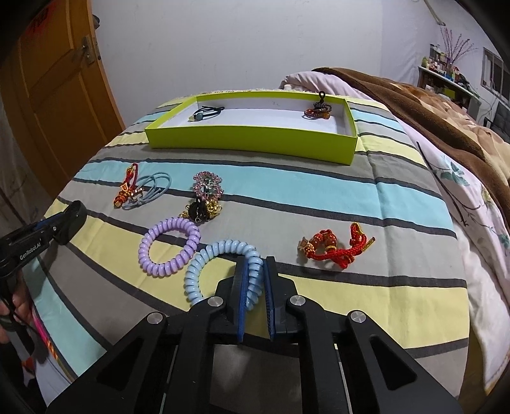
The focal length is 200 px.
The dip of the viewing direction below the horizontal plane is 48 degrees.
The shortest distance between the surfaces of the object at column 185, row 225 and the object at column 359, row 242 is 7.2 cm.
